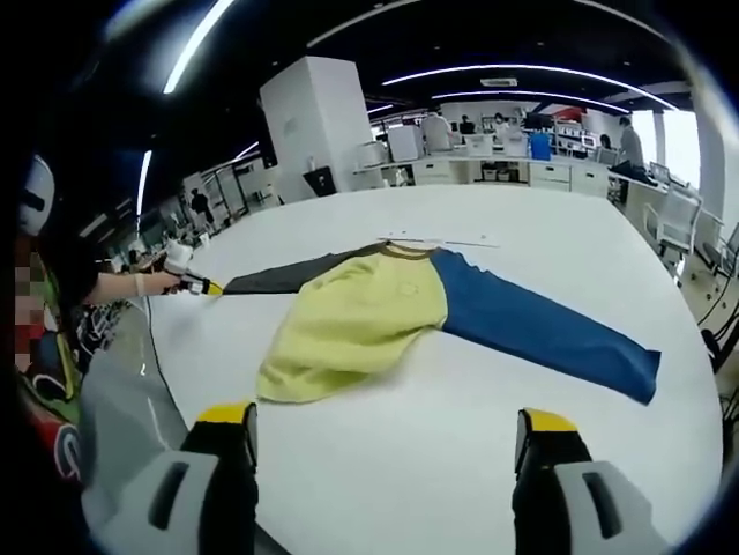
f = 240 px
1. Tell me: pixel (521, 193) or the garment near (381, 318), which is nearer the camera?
the garment near (381, 318)
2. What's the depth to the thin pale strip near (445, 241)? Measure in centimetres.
51.6 centimetres
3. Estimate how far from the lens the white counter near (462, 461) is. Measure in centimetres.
16.4 centimetres
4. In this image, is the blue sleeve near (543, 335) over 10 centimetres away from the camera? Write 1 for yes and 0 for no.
1
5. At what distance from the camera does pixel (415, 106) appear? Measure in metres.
4.943 metres
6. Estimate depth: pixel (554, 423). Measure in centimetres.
7.0 centimetres
